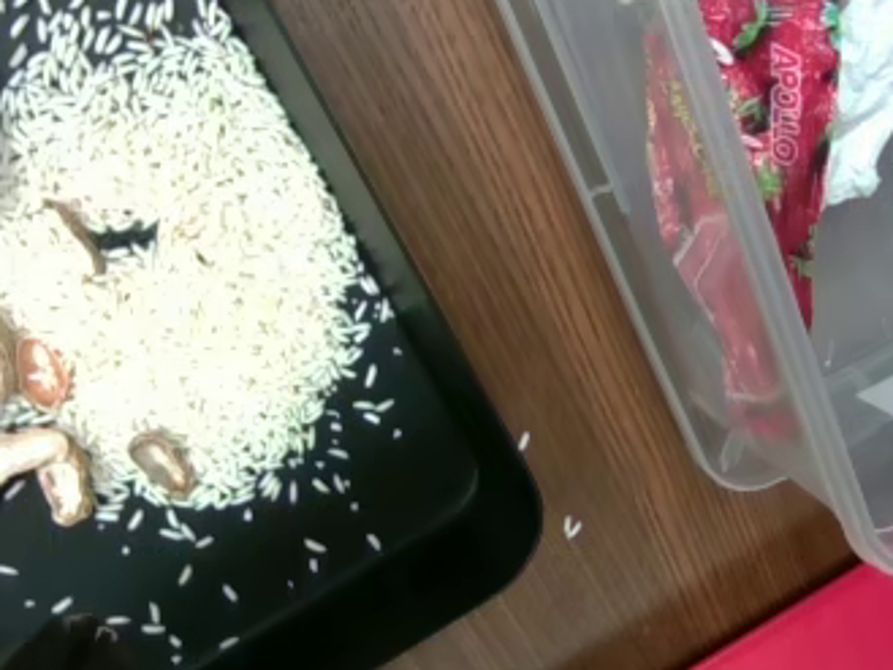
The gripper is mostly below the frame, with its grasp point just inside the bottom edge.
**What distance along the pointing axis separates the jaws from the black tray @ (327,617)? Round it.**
Along where the gripper points, the separation between its tips and the black tray @ (327,617) is 5 inches.

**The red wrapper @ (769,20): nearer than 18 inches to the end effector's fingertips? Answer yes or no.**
yes

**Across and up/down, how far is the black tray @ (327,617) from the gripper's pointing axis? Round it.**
To center the black tray @ (327,617) on the tool axis, the gripper moves 3 inches to the left and 5 inches down.

